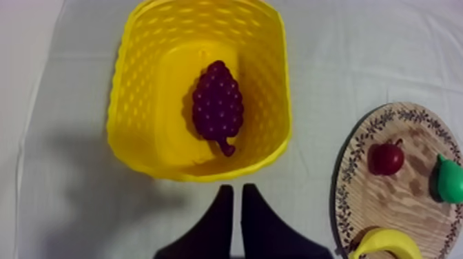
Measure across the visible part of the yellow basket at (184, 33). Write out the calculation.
Physical span ≈ 19.1 cm
Opposite edges: (111, 90), (289, 90)
Span in the image = 289 − 111 = 178 px
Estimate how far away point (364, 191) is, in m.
0.372
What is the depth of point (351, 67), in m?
0.418
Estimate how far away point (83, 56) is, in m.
0.391
